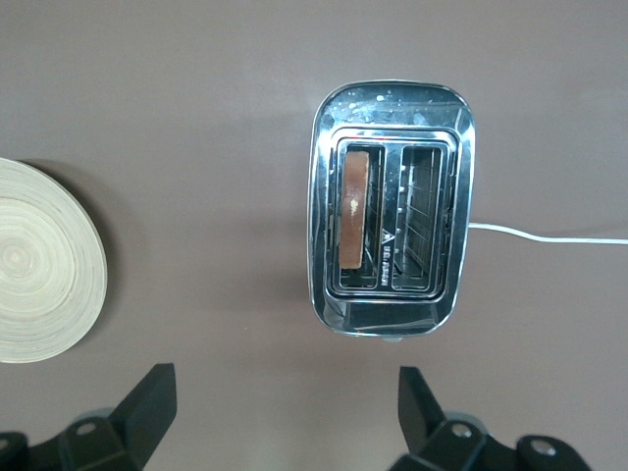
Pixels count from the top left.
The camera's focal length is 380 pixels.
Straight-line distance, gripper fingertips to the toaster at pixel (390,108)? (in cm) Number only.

26.3

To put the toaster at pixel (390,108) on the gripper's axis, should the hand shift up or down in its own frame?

up

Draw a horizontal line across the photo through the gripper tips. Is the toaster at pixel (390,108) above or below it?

above

